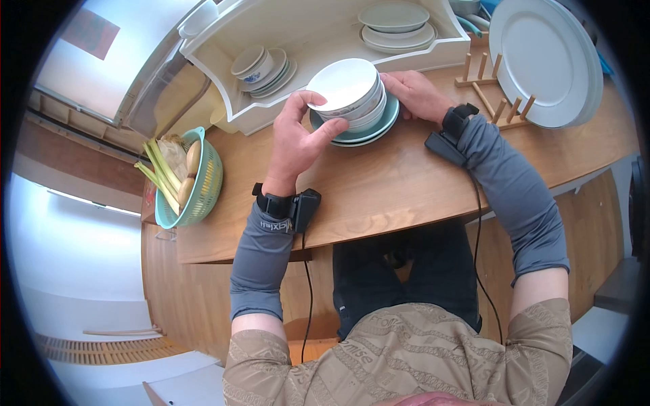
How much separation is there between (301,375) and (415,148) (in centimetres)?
38.7

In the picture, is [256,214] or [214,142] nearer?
[256,214]

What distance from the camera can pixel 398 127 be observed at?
0.340 m

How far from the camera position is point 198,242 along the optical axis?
1.575 ft

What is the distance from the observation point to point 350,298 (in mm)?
532

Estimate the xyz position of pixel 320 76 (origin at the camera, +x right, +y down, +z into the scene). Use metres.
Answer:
(-0.013, -0.205, 0.274)

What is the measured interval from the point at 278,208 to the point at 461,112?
0.302m

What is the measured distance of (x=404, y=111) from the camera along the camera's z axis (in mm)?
314

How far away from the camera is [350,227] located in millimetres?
336

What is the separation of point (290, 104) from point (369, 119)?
0.115 meters

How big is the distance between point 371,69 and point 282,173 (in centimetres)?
19.4

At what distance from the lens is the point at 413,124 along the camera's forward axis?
1.080 ft

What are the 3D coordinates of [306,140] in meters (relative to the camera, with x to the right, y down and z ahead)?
(-0.029, -0.091, 0.263)

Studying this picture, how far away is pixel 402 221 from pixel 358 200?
0.262ft

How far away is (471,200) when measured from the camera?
0.894ft

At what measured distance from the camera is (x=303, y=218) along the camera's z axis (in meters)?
0.327

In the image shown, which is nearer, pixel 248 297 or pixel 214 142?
pixel 248 297

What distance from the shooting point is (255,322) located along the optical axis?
10.92 inches

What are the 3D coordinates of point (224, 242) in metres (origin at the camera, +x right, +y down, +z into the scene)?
(-0.244, 0.079, 0.439)

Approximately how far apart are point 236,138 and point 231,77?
0.193 meters
